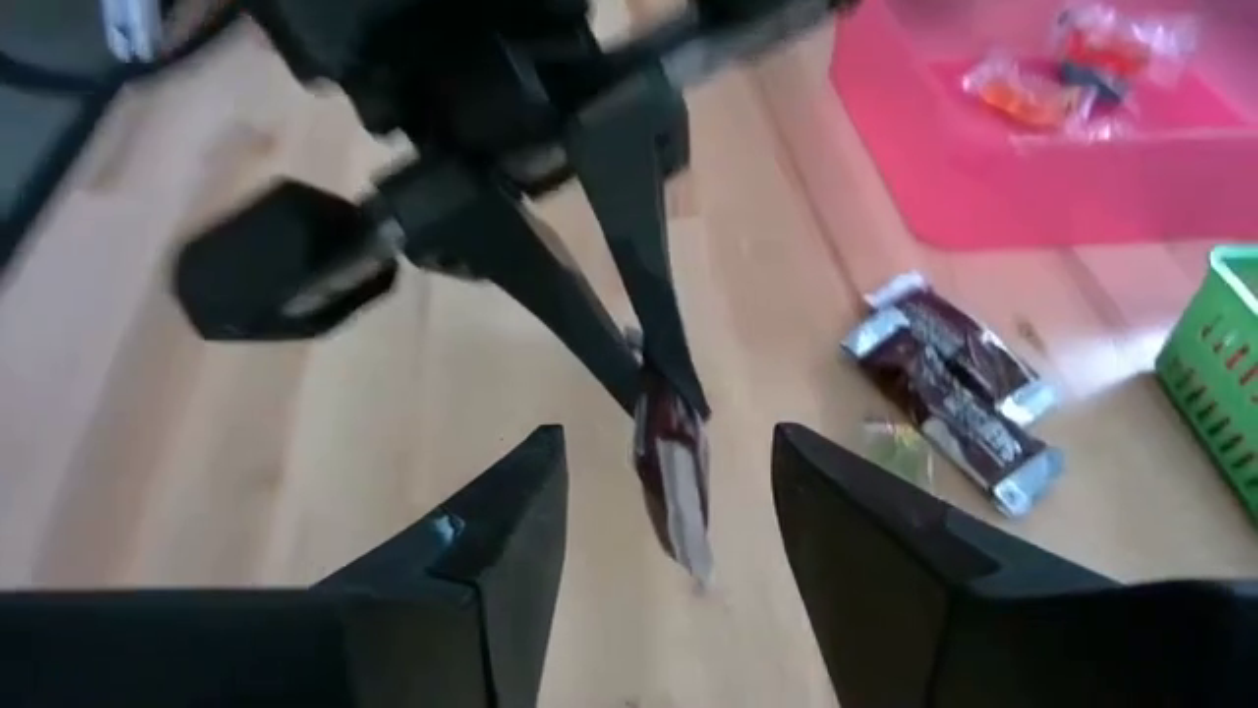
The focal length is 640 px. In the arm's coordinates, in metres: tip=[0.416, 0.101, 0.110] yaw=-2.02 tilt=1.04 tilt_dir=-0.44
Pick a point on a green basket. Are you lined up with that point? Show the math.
Green basket: at (1207, 360)
Where the gripper would land if lowered vertically: (665, 642)
Error right in the image ≈ 0.203 m
Error up in the image ≈ 0.089 m
Image right, in the arm's axes = (cos(yaw), sin(yaw)) = (cos(-2.02), sin(-2.02)) = (-0.434, -0.901)
Image up, in the arm's axes = (-sin(yaw), cos(yaw)) = (0.901, -0.434)
Move = error right * image right + error up * image up = 0.203 * (-0.434, -0.901) + 0.089 * (0.901, -0.434) = (-0.008, -0.222) m
Target = tip + move = (0.416, 0.101) + (-0.008, -0.222) = (0.408, -0.121) m
Length of the move = sqrt((-0.008)^2 + (-0.222)^2) = 0.222 m
Lined up (within 0.02 m)? 0.222 >= 0.02, so no
